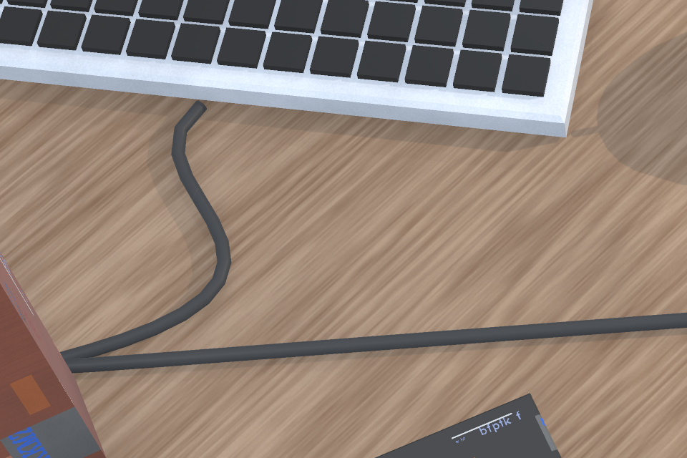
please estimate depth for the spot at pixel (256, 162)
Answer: 822 mm
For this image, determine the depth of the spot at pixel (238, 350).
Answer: 775 mm
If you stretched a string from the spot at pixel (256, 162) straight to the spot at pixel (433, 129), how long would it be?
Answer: 70 mm
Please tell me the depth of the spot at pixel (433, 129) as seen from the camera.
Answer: 817 mm
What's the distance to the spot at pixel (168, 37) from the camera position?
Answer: 837 mm
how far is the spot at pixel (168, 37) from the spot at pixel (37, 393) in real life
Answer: 186 mm
